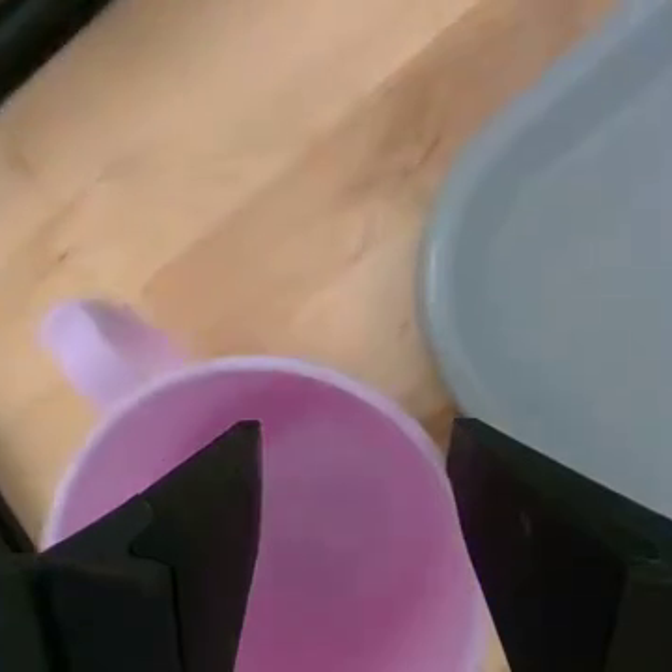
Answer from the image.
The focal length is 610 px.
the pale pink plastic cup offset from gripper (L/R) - 0.9cm right.
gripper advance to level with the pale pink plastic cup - 5.5cm.
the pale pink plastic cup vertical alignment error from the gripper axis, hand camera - 8.8cm down.
